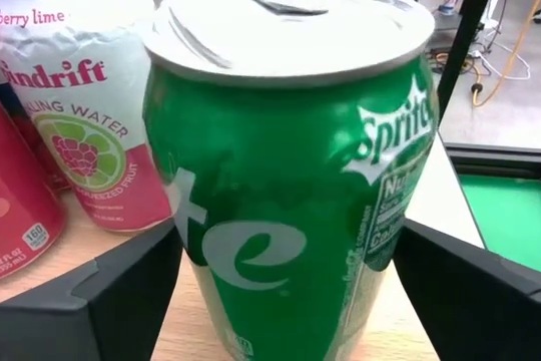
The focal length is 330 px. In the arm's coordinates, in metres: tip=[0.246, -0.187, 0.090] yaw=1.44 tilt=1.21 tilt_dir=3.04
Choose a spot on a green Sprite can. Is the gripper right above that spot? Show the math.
Green Sprite can: at (290, 170)
Where the gripper would land: (293, 234)
Offset right in the picture ≈ -0.002 m
Offset up in the picture ≈ -0.024 m (measured parallel to the ground, though from here the point appears above the landing spot)
Picture right, in the arm's axes = (cos(yaw), sin(yaw)) = (cos(1.44), sin(1.44)) = (0.130, 0.991)
Picture up, in the arm's axes = (-sin(yaw), cos(yaw)) = (-0.991, 0.130)
Move = offset right * picture right + offset up * picture up = -0.002 * (0.130, 0.991) + (-0.024) * (-0.991, 0.130) = (0.024, -0.005) m
Goal = tip + move = (0.246, -0.187) + (0.024, -0.005) = (0.270, -0.192) m
Distance to move = sqrt(0.024^2 + (-0.005)^2) = 0.025 m
Lined up (within 0.02 m)? 0.025 >= 0.02, so no
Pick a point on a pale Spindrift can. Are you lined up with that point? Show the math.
Pale Spindrift can: at (84, 110)
Where the gripper would land: (293, 234)
Offset right in the picture ≈ -0.078 m
Offset up in the picture ≈ 0.042 m
Picture right, in the arm's axes = (cos(yaw), sin(yaw)) = (cos(1.44), sin(1.44)) = (0.130, 0.991)
Picture up, in the arm's axes = (-sin(yaw), cos(yaw)) = (-0.991, 0.130)
Move = offset right * picture right + offset up * picture up = -0.078 * (0.130, 0.991) + 0.042 * (-0.991, 0.130) = (-0.052, -0.072) m
Goal = tip + move = (0.246, -0.187) + (-0.052, -0.072) = (0.194, -0.259) m
Distance to move = sqrt((-0.052)^2 + (-0.072)^2) = 0.089 m
Lined up (within 0.02 m)? 0.089 >= 0.02, so no
